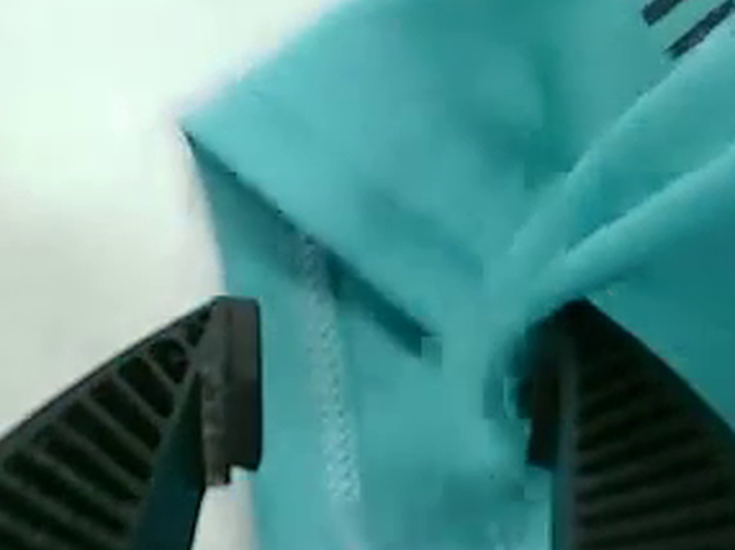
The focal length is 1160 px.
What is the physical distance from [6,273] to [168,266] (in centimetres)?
3.1

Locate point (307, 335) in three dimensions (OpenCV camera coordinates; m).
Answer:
(-0.009, 0.009, 0.179)

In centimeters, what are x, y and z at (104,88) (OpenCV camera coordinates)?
(-4.4, -3.1, 19.2)

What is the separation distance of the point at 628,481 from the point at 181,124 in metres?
0.11

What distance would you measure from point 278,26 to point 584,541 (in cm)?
11.1

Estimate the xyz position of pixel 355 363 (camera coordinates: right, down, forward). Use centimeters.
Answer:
(-0.2, 1.3, 17.7)

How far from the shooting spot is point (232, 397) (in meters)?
0.12

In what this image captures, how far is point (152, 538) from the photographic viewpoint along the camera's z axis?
0.10m

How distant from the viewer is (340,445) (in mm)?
179

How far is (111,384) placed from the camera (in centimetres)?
11.7

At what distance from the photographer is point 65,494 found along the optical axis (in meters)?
0.10

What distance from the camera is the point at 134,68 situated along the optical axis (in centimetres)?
19.0

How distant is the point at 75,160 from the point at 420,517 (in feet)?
0.27

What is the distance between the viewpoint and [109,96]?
192 mm

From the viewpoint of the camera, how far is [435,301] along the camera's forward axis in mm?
168

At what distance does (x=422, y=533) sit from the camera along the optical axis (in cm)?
17.7
